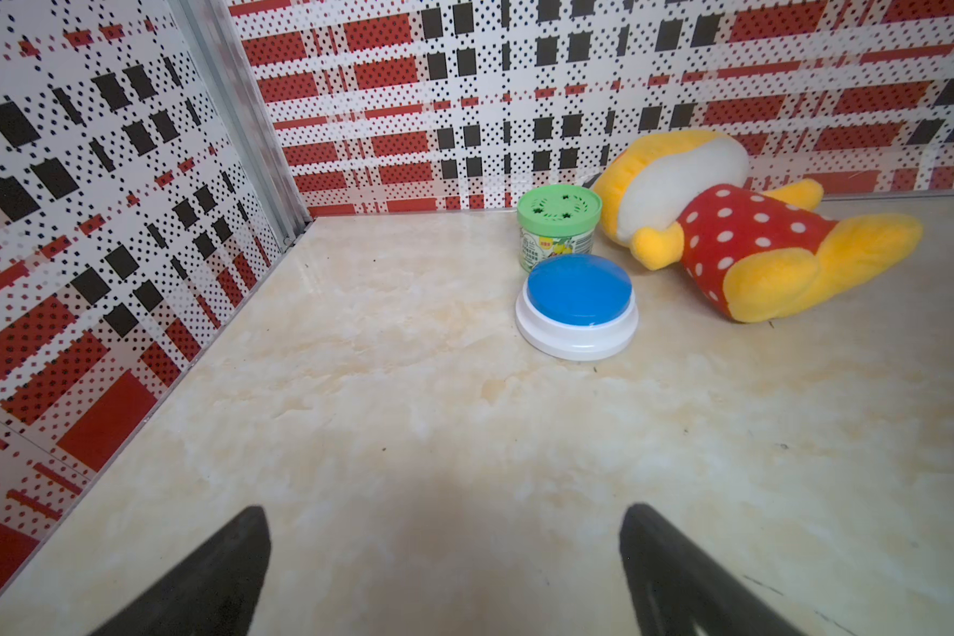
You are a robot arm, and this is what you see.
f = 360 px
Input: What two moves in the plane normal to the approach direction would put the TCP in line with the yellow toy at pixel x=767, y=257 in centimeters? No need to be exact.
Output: 19 to the right; 2 up
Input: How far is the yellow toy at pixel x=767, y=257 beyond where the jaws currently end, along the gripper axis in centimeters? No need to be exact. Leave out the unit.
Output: 15
